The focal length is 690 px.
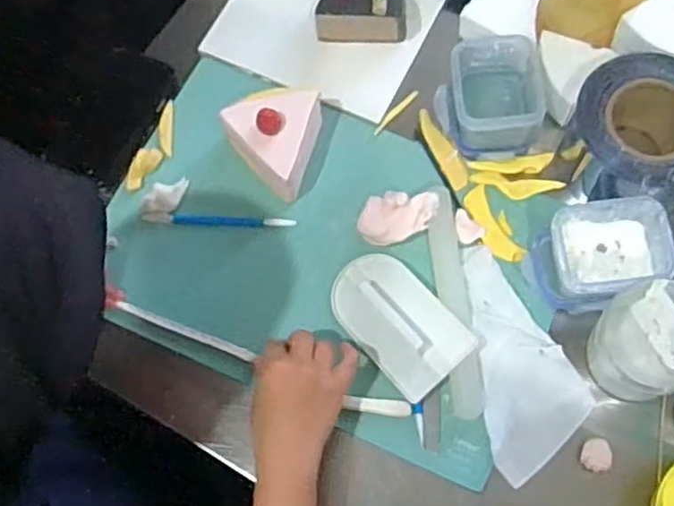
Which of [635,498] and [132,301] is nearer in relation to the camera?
[635,498]

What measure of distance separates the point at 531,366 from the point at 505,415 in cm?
5.2

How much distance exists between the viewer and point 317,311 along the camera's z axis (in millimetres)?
655

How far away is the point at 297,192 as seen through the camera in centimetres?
70.1

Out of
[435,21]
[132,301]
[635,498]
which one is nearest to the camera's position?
[635,498]

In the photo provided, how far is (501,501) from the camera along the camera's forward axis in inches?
22.76

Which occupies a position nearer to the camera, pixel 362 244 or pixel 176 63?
pixel 362 244

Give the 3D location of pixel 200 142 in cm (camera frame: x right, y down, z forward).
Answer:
(-13.6, -11.0, 73.0)

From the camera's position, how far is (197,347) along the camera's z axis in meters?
0.656

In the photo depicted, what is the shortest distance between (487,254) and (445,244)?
0.042 meters

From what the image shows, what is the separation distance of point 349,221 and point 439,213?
0.292 feet

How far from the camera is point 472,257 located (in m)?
0.657

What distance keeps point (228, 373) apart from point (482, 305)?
9.67 inches

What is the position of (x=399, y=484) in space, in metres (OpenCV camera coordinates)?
(0.057, 0.208, 0.601)

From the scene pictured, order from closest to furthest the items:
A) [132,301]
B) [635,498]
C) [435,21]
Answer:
[635,498]
[132,301]
[435,21]

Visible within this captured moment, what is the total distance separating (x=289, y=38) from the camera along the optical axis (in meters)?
0.762

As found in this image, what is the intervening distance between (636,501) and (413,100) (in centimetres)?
44.7

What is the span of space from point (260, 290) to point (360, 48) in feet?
0.927

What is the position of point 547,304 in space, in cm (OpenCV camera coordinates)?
(20.0, 4.9, 63.7)

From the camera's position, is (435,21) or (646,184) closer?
(646,184)

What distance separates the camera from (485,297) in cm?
64.1

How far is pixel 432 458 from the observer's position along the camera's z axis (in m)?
0.603

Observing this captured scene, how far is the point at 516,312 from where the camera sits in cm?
63.1
